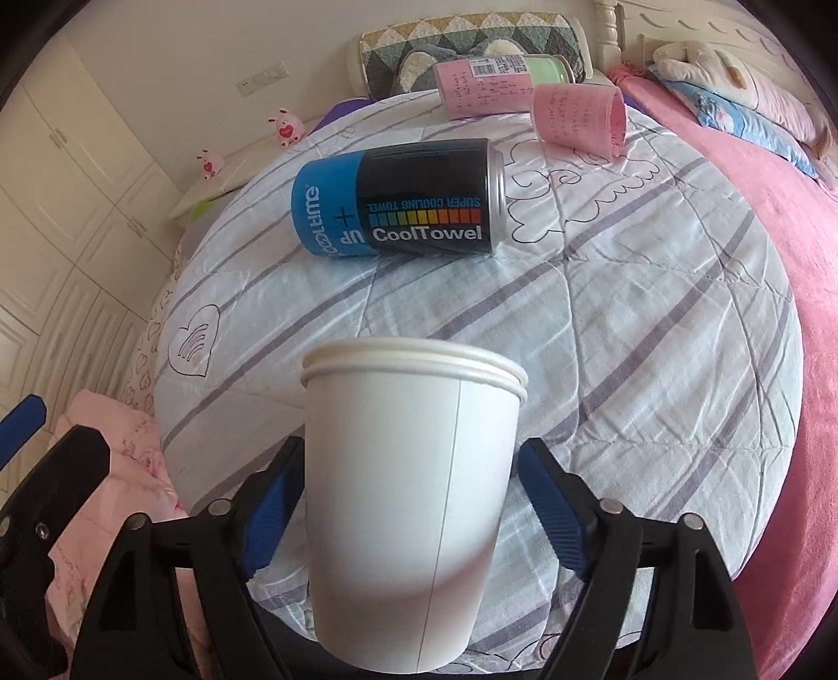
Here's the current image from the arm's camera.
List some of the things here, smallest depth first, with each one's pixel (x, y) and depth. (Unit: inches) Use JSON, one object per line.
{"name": "black and blue can", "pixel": [441, 197], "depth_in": 5.3}
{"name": "pink cup", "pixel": [590, 118], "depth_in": 6.2}
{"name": "pink pig figurine", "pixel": [290, 129], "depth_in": 36.5}
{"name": "pink pig figurine", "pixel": [212, 162], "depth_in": 44.0}

